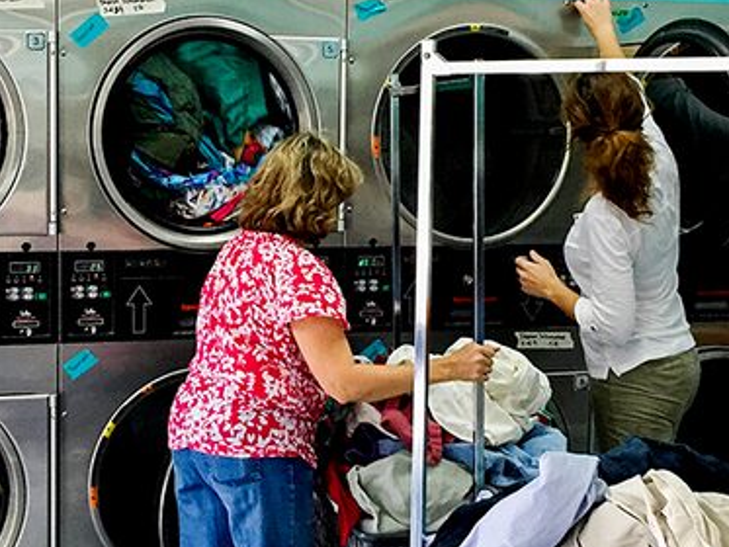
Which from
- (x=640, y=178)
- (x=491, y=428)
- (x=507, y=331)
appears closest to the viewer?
(x=491, y=428)

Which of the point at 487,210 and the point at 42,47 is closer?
the point at 42,47

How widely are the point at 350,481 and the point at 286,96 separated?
1.28 metres

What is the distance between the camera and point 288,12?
337 cm

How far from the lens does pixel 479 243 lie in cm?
246

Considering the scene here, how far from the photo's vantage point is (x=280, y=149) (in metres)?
2.71

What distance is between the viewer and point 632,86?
10.1 ft

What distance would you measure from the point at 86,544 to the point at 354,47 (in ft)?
4.96

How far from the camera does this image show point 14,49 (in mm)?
3123

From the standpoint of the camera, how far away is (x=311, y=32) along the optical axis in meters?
3.40

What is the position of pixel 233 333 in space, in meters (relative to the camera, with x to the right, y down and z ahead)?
(-0.28, 0.13, 2.69)

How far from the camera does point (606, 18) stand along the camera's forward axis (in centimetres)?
359

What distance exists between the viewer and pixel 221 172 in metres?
3.46

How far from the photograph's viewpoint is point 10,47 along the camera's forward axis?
10.2 ft

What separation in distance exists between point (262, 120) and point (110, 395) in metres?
0.87

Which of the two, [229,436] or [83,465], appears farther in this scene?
[83,465]

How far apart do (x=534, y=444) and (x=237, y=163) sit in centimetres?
127

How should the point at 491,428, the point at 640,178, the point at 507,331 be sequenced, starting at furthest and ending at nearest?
the point at 507,331
the point at 640,178
the point at 491,428

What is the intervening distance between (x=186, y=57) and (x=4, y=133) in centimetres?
55

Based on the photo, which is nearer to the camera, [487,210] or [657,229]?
[657,229]

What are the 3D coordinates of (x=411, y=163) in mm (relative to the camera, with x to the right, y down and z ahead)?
(132, -316, 3632)

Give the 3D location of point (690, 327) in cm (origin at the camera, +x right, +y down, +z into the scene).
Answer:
(96, 16, 384)

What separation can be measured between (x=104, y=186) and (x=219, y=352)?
751 mm
